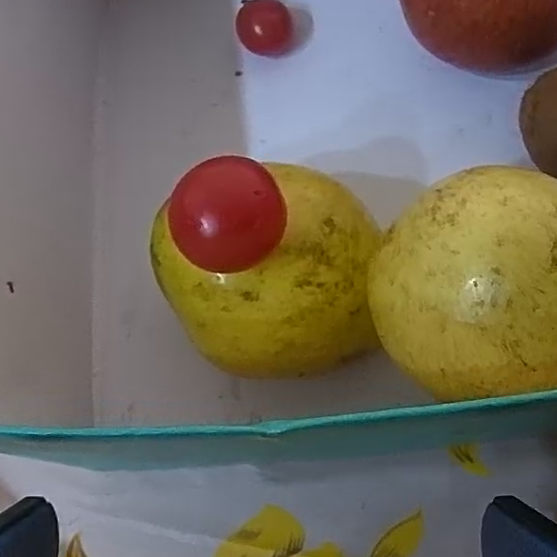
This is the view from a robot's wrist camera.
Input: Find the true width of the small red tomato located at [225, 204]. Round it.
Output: ~0.03 meters
